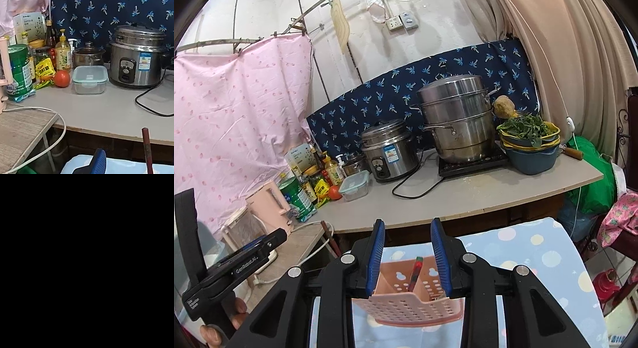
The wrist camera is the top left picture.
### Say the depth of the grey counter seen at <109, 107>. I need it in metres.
0.640 m

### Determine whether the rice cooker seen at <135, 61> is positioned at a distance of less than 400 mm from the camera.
No

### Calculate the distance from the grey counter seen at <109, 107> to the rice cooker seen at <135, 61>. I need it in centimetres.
22.3 cm

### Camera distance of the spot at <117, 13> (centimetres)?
94.4 cm

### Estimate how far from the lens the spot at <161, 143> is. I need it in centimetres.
46.1 cm

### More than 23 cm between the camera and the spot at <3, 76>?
Yes

